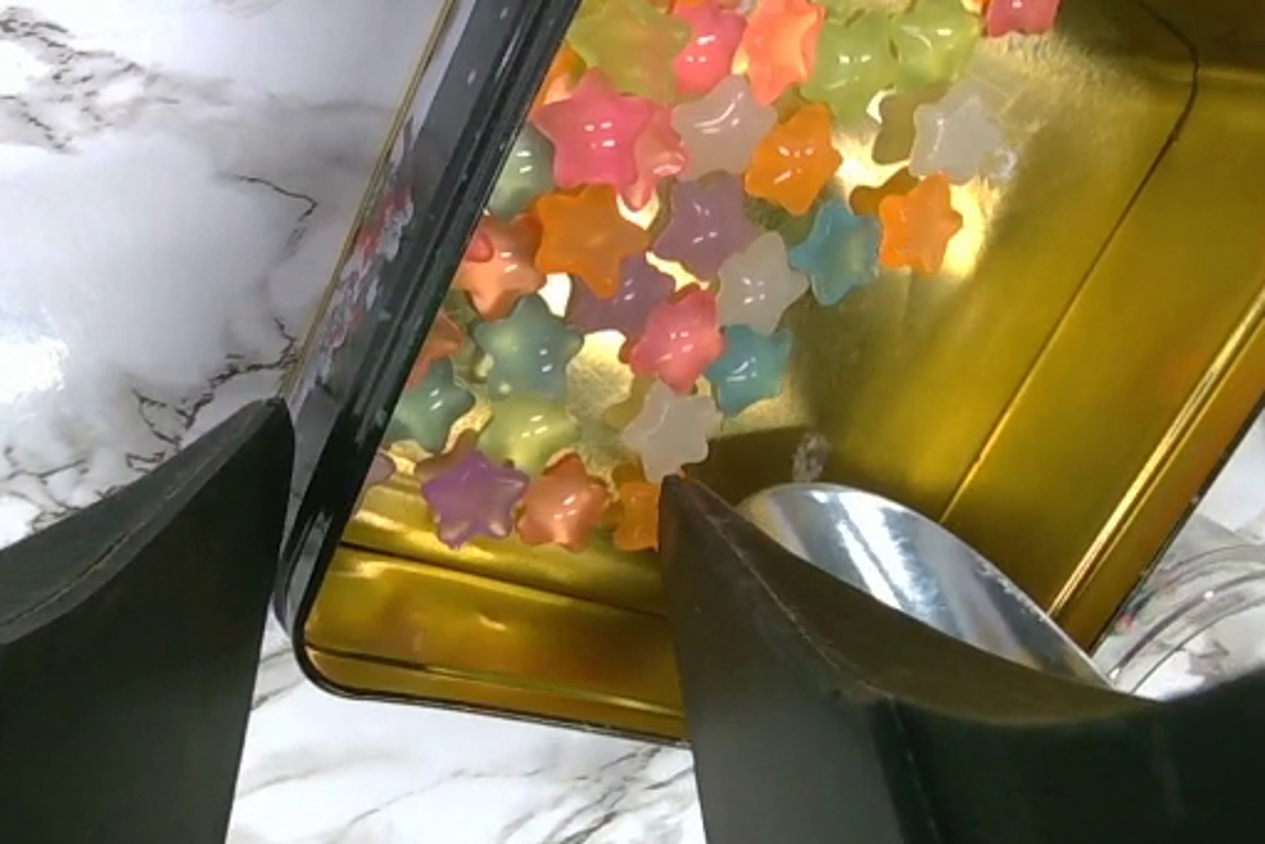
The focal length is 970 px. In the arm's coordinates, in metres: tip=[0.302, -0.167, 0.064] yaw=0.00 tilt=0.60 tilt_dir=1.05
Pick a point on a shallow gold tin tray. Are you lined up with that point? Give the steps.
Shallow gold tin tray: pixel (1050, 394)
Going straight down, the gripper lands at: (430, 438)
Gap right in the picture: about 0.154 m
Gap up in the picture: about -0.016 m (measured parallel to the ground, though from here the point appears above the landing spot)
Picture right, in the arm's axes = (cos(yaw), sin(yaw)) = (cos(0.00), sin(0.00)) = (1.000, 0.000)
Picture up, in the arm's axes = (-sin(yaw), cos(yaw)) = (0.000, 1.000)
Move = gap right * picture right + gap up * picture up = 0.154 * (1.000, 0.000) + (-0.016) * (0.000, 1.000) = (0.154, -0.016) m
New position = tip + move = (0.302, -0.167) + (0.154, -0.016) = (0.456, -0.183) m
Distance to move = sqrt(0.154^2 + (-0.016)^2) = 0.155 m
Lined up (within 0.02 m)? 0.155 >= 0.02, so no
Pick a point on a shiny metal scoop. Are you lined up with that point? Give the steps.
Shiny metal scoop: pixel (852, 535)
Going straight down, the gripper lands at: (430, 438)
Gap right in the picture: about 0.089 m
Gap up in the picture: about -0.033 m
Picture right, in the arm's axes = (cos(yaw), sin(yaw)) = (cos(0.00), sin(0.00)) = (1.000, 0.000)
Picture up, in the arm's axes = (-sin(yaw), cos(yaw)) = (0.000, 1.000)
Move = gap right * picture right + gap up * picture up = 0.089 * (1.000, 0.000) + (-0.033) * (0.000, 1.000) = (0.089, -0.033) m
New position = tip + move = (0.302, -0.167) + (0.089, -0.033) = (0.391, -0.200) m
Distance to move = sqrt(0.089^2 + (-0.033)^2) = 0.095 m
Lined up (within 0.02 m)? 0.095 >= 0.02, so no
